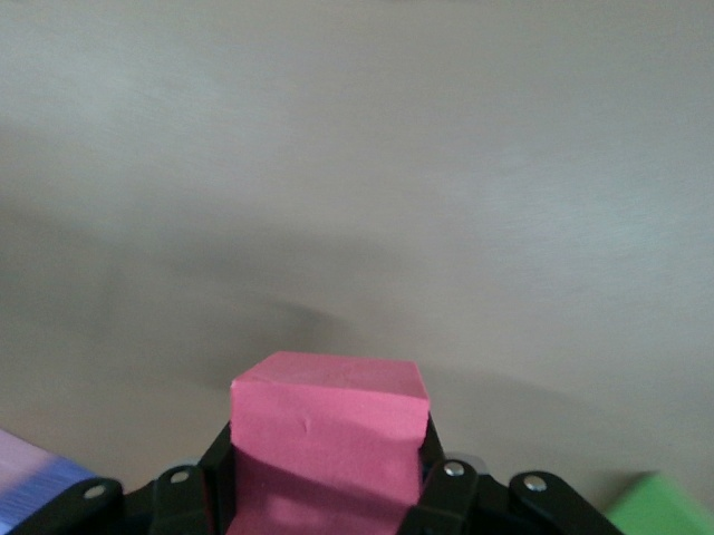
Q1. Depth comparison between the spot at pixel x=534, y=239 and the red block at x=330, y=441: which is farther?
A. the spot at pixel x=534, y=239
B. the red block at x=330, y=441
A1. A

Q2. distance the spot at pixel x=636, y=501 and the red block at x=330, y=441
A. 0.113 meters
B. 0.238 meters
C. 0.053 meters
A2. B

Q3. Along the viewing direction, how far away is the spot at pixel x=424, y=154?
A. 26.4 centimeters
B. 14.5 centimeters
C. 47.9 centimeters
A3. A

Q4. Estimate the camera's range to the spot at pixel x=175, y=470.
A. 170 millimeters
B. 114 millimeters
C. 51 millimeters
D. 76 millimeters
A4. B

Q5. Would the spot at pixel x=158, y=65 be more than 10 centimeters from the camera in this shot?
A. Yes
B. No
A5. A

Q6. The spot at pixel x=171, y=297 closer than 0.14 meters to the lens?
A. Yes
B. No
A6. B

